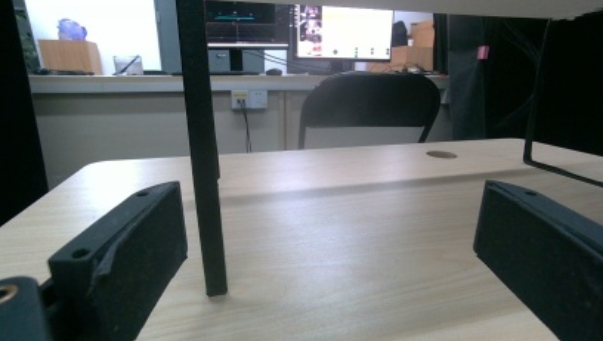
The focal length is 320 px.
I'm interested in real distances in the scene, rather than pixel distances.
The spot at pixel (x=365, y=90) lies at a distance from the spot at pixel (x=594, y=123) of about 93.5 centimetres.
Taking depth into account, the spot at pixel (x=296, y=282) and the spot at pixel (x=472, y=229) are 17.3 centimetres apart.
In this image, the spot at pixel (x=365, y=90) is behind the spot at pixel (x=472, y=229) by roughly 64.9 centimetres.
